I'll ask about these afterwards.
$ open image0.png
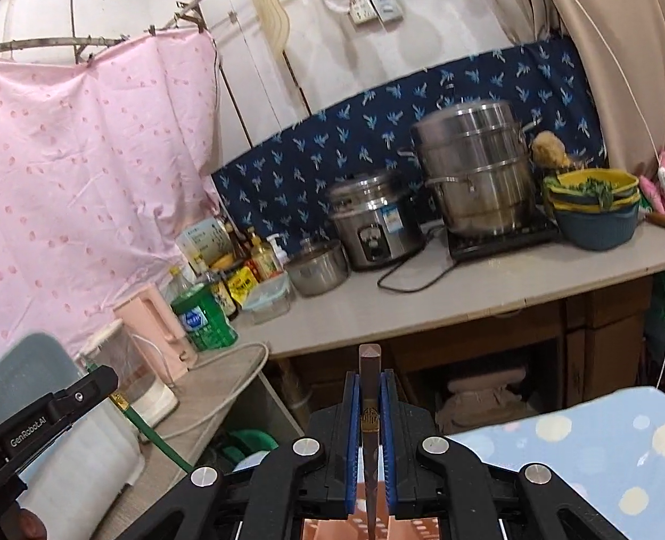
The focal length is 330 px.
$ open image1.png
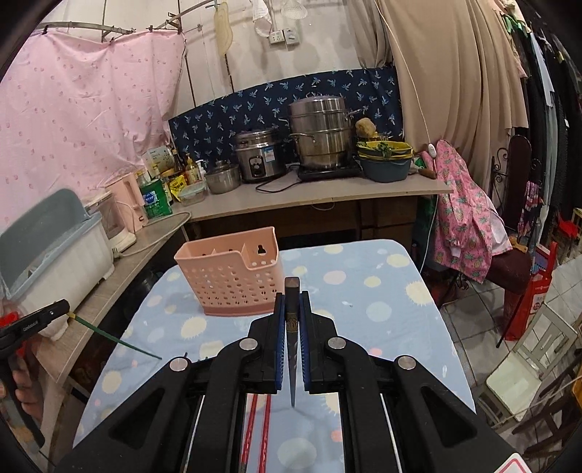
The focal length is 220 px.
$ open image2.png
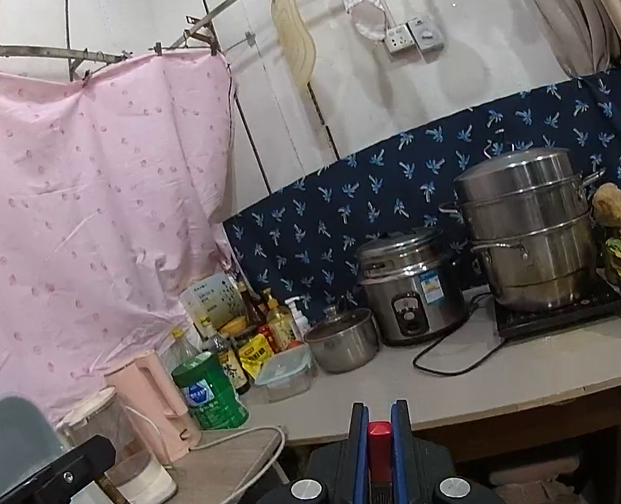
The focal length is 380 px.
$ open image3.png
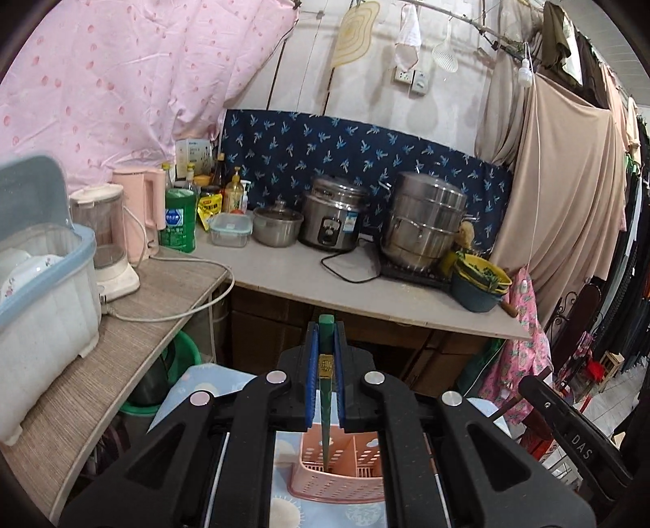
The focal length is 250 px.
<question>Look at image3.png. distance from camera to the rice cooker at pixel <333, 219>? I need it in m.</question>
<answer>Around 0.872 meters.</answer>
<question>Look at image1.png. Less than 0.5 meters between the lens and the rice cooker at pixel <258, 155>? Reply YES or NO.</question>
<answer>NO</answer>
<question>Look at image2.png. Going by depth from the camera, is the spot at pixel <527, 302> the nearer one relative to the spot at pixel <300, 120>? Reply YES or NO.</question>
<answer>YES</answer>
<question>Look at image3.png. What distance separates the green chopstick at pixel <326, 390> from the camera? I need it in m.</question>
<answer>It's 0.113 meters away.</answer>
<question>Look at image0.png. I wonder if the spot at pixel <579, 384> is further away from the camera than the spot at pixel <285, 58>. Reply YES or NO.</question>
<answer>NO</answer>
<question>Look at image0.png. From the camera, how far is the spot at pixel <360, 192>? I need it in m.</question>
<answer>The spot at pixel <360, 192> sits about 0.880 meters away.</answer>
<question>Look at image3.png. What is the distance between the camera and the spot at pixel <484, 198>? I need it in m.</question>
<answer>It's roughly 0.980 meters from the lens.</answer>
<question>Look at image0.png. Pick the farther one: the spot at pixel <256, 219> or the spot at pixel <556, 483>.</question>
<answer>The spot at pixel <256, 219> sits farther back.</answer>
